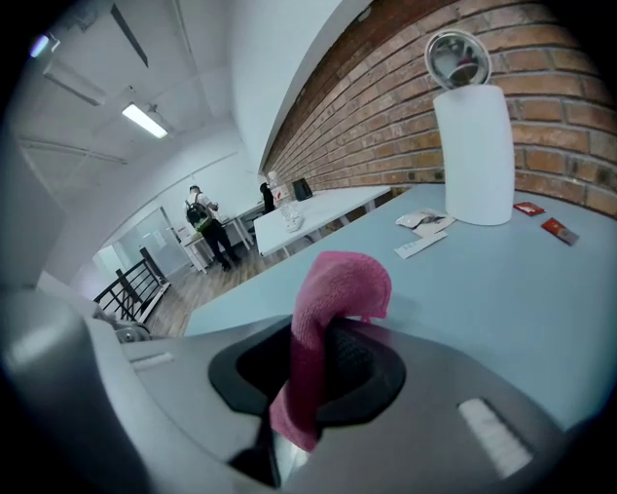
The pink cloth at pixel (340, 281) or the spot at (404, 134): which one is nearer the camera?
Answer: The pink cloth at pixel (340, 281)
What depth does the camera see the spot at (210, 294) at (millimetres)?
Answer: 1903 millimetres
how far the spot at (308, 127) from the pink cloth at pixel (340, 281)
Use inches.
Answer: 45.2 inches
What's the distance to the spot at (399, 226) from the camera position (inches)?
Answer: 10.2 inches
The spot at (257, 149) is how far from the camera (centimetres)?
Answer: 198.5 centimetres
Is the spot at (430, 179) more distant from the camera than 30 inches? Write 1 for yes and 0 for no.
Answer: 0
